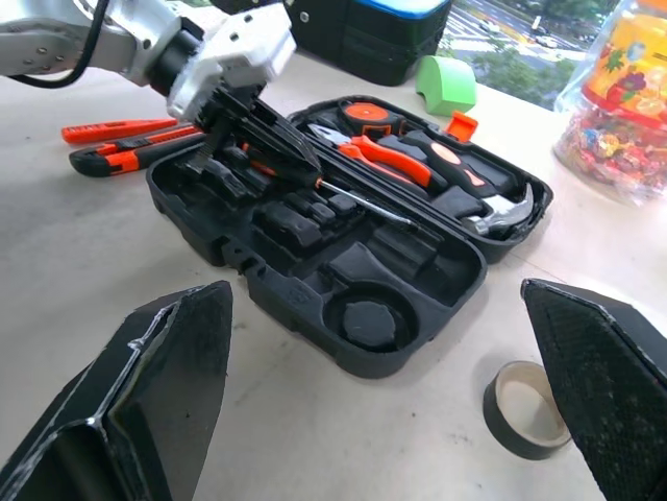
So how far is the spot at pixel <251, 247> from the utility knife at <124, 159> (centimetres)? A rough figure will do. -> about 14 centimetres
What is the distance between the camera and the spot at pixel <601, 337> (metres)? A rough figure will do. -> about 0.07 metres
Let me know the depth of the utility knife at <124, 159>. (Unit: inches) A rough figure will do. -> about 13 inches
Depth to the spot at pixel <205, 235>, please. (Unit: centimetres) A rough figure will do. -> about 28 centimetres
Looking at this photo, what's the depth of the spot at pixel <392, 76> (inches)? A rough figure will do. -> about 22 inches
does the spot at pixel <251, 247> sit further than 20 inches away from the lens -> nope
